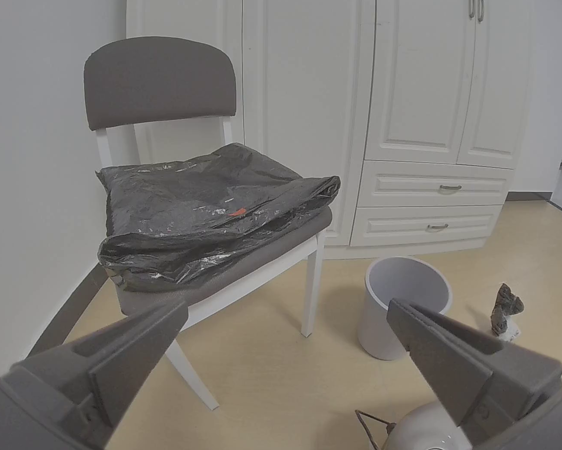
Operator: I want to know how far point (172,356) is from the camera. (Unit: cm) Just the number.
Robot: 28.6
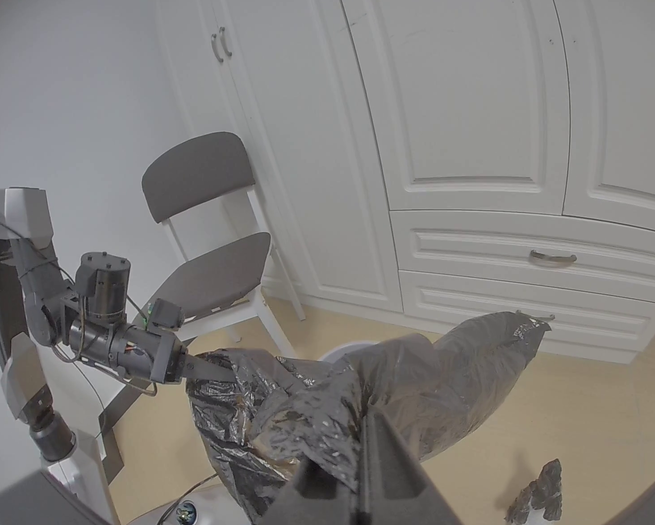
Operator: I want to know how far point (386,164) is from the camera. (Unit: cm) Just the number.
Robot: 51.2
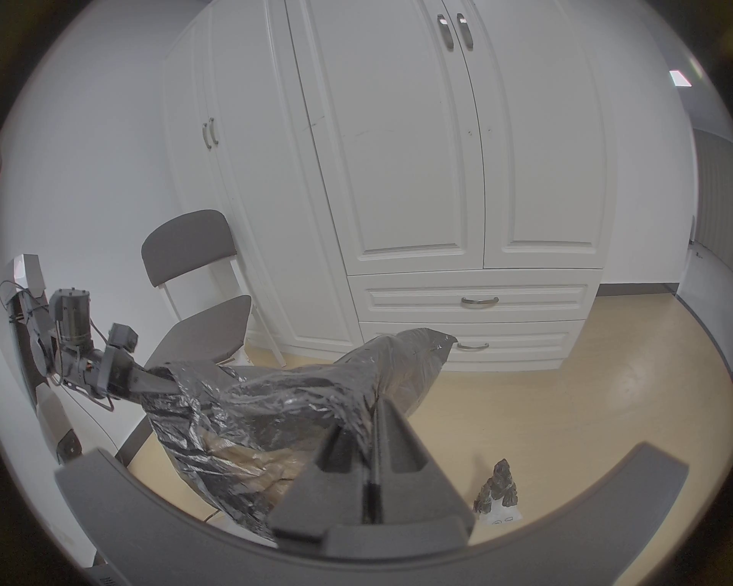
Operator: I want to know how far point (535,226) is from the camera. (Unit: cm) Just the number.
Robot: 38.3
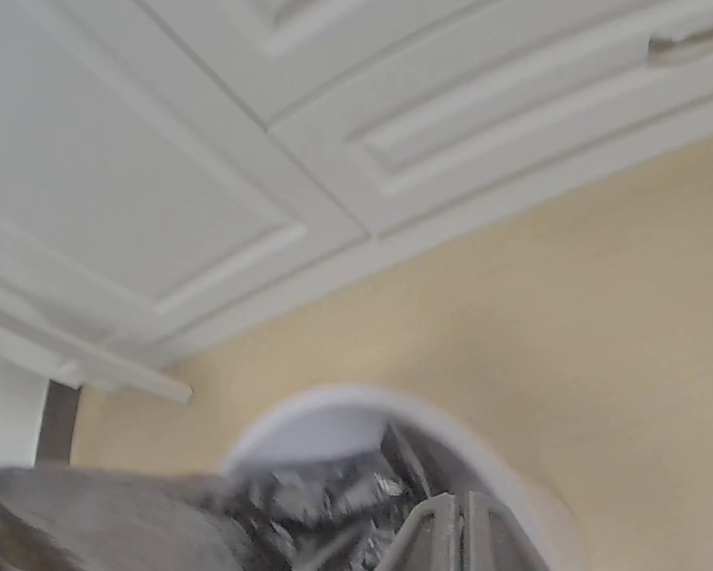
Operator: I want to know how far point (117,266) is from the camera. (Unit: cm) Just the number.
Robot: 52.6
